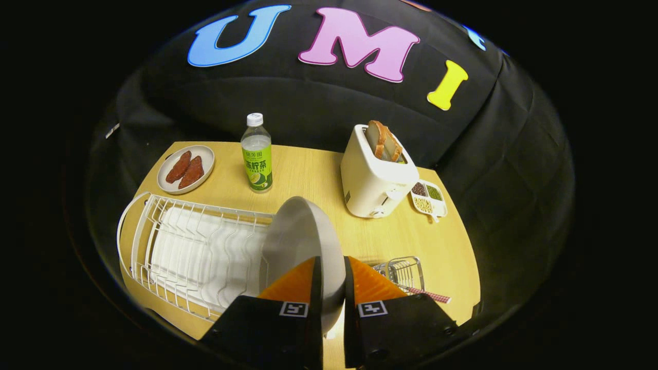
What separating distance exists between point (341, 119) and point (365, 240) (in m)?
0.447

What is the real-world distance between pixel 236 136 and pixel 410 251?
67.4cm

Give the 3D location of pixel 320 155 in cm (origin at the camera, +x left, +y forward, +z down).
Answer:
(4.1, 50.4, -12.6)

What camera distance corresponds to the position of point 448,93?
0.450m

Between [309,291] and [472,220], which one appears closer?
[309,291]

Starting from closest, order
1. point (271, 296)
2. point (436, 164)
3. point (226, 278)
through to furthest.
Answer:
point (271, 296) → point (226, 278) → point (436, 164)

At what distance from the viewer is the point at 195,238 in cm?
23.8

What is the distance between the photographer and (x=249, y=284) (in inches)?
8.69

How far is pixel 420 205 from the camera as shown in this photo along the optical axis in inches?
17.33

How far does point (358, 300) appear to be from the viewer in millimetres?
73

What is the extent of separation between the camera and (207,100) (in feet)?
1.143

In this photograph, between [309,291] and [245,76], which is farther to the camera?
[245,76]

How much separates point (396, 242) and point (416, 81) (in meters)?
0.605

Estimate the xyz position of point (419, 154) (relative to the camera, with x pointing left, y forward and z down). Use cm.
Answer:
(-44.2, 76.5, -22.0)

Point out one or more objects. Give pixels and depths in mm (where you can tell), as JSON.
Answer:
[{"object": "toaster", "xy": [372, 177], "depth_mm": 290}, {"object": "plate", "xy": [303, 231]}, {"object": "bottle", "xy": [257, 154], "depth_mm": 273}, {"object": "dish rack", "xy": [190, 252]}, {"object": "wire basket", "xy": [403, 271]}, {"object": "spoon", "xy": [433, 295]}]

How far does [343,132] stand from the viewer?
1.905 feet

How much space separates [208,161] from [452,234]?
29.76 inches

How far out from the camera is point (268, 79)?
35.7 centimetres
